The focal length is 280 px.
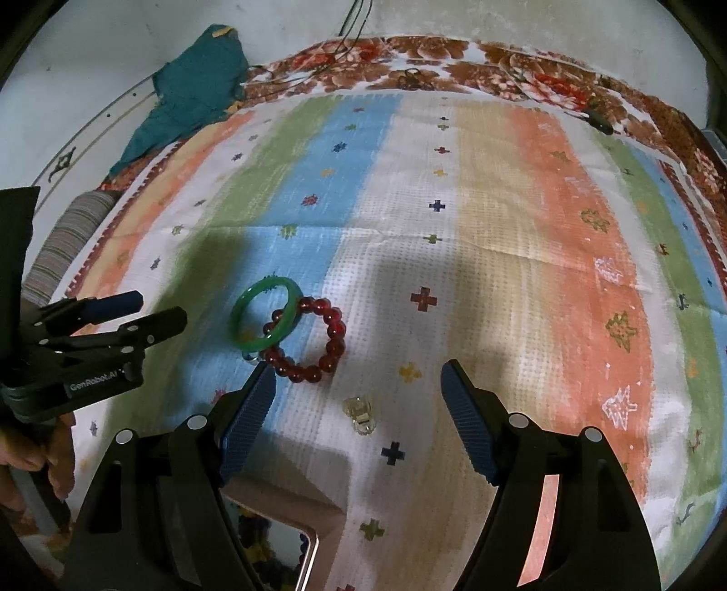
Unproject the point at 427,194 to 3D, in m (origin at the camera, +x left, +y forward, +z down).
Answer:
(-0.069, 0.277, -0.109)

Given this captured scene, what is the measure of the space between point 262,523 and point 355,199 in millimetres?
312

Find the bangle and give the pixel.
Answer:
[241,314]

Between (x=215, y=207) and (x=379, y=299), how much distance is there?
276 millimetres

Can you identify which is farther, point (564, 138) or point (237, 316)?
point (564, 138)

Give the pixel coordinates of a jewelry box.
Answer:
[282, 546]

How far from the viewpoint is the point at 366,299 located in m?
0.221

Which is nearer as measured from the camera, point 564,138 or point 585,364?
point 585,364

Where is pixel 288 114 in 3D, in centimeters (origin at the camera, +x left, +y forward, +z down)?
(15.0, 46.3, -36.8)

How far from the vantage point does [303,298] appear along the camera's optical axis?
0.232m

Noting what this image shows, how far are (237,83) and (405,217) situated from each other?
80.3 cm

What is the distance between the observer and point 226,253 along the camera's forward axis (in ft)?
0.926

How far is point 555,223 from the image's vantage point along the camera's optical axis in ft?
0.765

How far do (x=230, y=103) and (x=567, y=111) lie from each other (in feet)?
2.774

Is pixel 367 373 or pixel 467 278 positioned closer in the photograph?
pixel 367 373

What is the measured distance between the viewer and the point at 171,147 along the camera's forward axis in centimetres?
54.3

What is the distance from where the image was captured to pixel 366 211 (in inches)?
10.88

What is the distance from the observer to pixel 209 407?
0.197 m

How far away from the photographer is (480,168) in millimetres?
290
